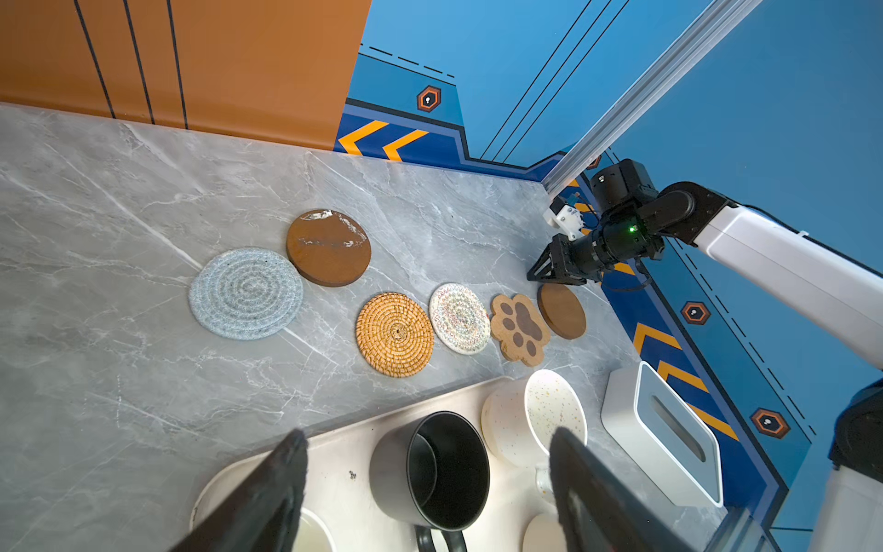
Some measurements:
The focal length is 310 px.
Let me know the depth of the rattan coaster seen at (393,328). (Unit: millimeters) 404mm.
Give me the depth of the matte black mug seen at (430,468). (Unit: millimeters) 341mm.
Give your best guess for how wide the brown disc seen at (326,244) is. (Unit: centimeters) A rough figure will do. 11cm.
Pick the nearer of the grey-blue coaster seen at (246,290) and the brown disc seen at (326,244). The grey-blue coaster.
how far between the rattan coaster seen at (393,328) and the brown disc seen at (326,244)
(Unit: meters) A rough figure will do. 0.14m.
